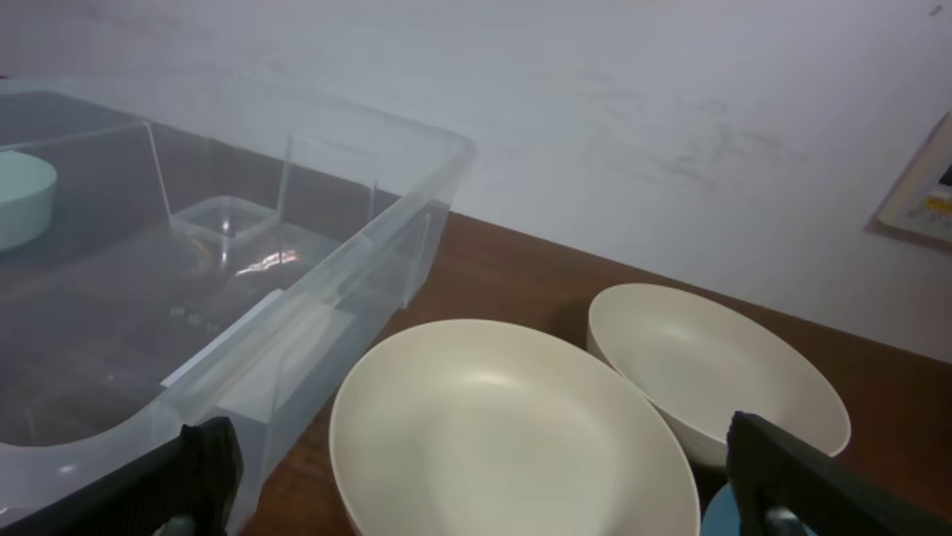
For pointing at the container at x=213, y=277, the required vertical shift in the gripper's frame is down.
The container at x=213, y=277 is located 37 cm from the end effector's fingertips.
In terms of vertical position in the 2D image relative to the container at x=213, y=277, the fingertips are further down.
